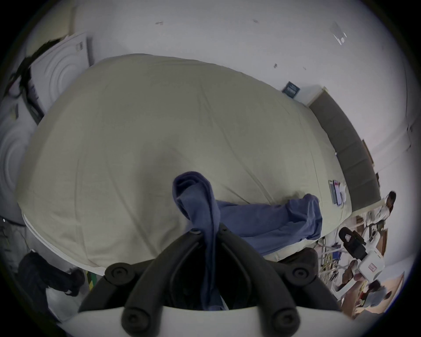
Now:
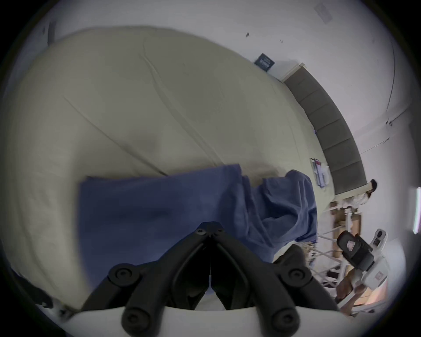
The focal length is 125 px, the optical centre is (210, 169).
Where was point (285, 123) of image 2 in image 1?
[306, 157]
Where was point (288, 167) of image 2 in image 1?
[306, 190]
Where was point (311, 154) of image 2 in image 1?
[330, 176]
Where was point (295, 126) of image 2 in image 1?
[315, 157]
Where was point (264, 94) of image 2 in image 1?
[289, 137]
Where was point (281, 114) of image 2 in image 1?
[303, 150]
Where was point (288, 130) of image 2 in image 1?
[308, 162]
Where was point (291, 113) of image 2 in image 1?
[313, 145]
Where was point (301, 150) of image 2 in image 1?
[319, 176]
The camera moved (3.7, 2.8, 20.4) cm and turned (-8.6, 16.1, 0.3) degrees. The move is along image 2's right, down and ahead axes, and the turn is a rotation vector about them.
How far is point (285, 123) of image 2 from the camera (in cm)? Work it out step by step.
Match in image 1: (306, 157)
Lens distortion: too large to triangulate
Depth by eye: about 38.7 cm
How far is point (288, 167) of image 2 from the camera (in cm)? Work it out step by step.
Match in image 1: (306, 190)
Lens distortion: too large to triangulate
Depth by eye: about 29.6 cm
